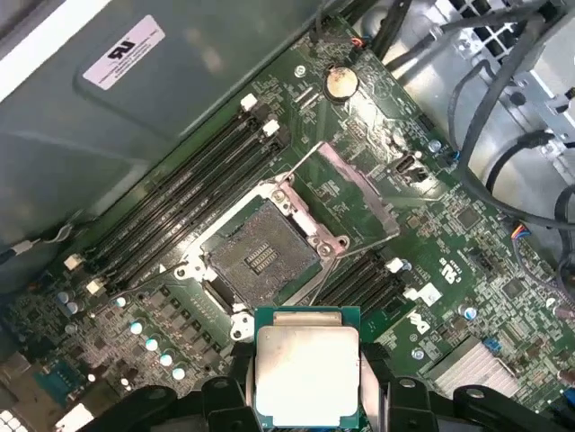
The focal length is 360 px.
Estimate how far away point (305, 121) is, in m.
0.234
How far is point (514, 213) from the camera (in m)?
0.230
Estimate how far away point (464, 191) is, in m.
0.239
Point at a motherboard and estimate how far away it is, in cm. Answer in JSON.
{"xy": [466, 262], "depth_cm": 24.2}
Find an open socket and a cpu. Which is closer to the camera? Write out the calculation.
Open socket: at (261, 256), depth ≈ 23.8 cm
Cpu: at (307, 364), depth ≈ 14.3 cm
Compare the depths: 14.3 < 23.8
Closer to the camera: cpu
